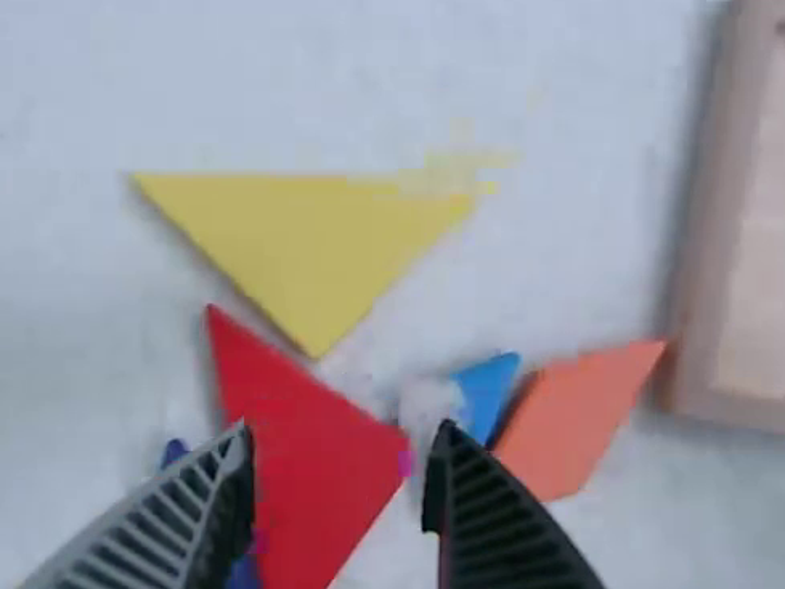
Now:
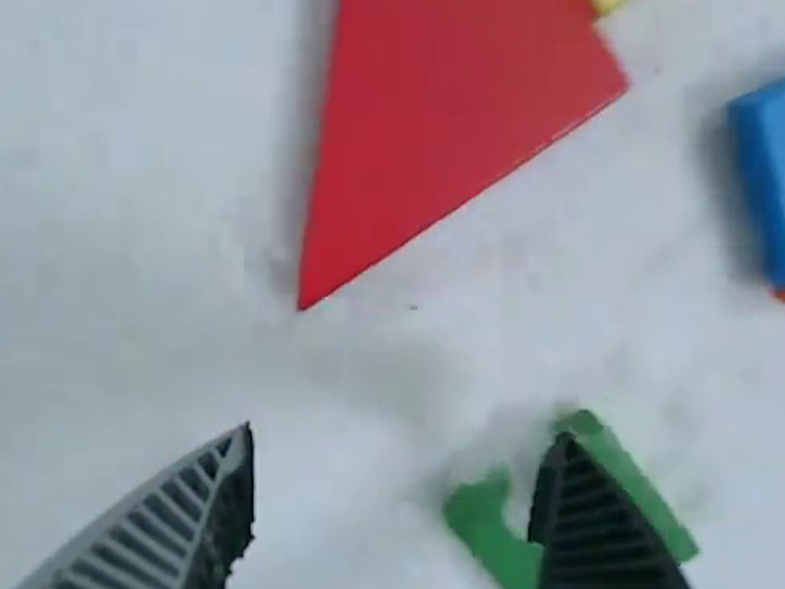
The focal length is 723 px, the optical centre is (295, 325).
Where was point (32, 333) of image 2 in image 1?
out of view
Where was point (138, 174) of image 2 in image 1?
[18, 446]
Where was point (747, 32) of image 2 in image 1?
[404, 355]
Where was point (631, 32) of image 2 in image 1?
[333, 356]
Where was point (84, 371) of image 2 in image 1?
out of view
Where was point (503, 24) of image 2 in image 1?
[243, 359]
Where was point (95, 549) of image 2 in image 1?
on the gripper
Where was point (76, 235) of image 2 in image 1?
out of view
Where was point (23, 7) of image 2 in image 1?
out of view
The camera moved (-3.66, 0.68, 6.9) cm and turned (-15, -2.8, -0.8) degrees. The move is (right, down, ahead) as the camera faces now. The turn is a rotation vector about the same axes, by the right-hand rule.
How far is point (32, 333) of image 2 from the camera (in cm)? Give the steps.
Same point in image 1: out of view, so can't triangulate
Depth by eye: about 14.1 cm
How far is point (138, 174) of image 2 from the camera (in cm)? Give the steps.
Same point in image 1: (18, 446)
Lens distortion: small
With the camera's turn undone = (18, 446) rotated by (15, 2.8, 0.8) degrees = (60, 251)
Parallax in x = 60 - 138 = -78 px
Pixels from centre = 60 - 295 = -235 px
Depth = (focal length * move right - pixels from centre * move ahead) / parallax = (723 * (-3.66) - (-235) * 6.9) / (-78) = (-2646.18 - (-1621.5)) / (-78) = -1024.68 / (-78) = 13.1 cm
